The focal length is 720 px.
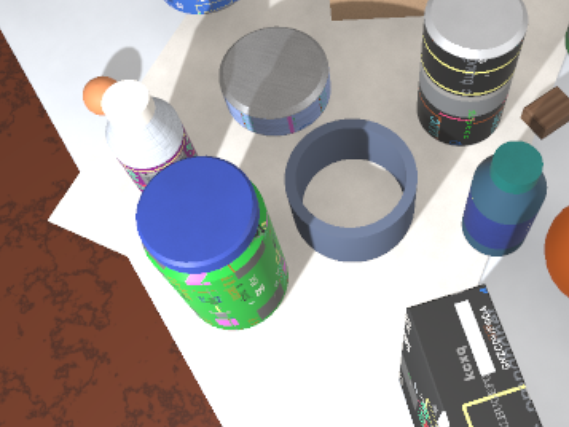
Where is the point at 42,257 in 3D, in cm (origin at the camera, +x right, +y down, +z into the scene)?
(-51.7, 9.1, 160.5)

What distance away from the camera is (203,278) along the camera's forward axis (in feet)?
1.31

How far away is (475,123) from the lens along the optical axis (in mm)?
503

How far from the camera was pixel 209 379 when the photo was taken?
0.50m

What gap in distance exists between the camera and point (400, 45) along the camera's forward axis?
581 mm

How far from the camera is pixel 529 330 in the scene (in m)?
0.48

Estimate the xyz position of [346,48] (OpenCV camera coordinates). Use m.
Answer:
(0.052, -0.137, 0.586)

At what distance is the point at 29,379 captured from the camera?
150.2 cm

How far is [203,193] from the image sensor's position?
0.40 metres

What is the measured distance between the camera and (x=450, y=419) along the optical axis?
0.980ft

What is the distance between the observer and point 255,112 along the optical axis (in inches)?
20.98
